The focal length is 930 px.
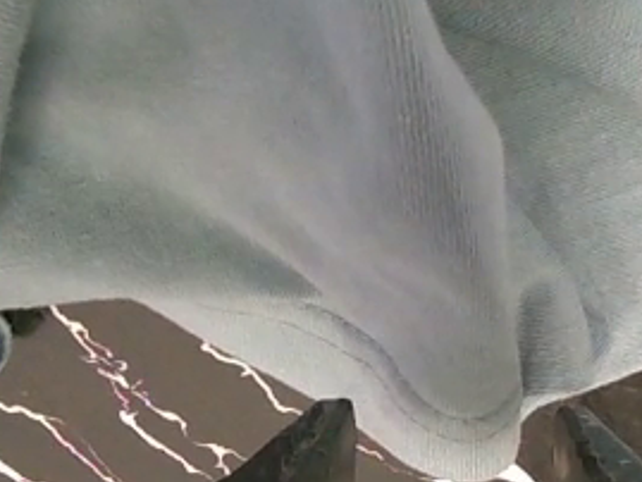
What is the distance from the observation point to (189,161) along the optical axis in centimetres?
12.7

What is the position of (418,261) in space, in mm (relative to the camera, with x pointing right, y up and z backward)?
(13, -3, -118)

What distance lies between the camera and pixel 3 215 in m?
0.132

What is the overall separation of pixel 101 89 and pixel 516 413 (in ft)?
0.262

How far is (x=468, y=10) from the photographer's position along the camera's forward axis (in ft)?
0.467

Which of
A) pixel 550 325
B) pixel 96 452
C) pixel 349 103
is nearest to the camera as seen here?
pixel 349 103

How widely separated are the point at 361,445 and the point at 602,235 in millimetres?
75

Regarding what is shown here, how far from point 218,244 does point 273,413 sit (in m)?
0.073

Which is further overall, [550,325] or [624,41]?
[550,325]

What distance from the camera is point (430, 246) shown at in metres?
0.115

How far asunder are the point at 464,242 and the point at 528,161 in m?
0.045

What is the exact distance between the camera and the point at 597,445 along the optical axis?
0.116 meters

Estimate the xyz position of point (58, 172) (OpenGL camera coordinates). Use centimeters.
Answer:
(-3.4, 0.9, -13.1)

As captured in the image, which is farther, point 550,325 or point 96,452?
point 96,452

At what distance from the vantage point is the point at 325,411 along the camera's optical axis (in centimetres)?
13.7

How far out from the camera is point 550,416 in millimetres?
181

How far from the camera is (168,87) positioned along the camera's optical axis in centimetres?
11.6

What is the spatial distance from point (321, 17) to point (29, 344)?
142mm

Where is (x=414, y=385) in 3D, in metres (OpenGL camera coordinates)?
(0.015, -0.023, -0.146)

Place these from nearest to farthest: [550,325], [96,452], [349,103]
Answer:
[349,103]
[550,325]
[96,452]

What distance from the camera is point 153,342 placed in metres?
0.203

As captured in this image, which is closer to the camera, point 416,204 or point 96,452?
point 416,204
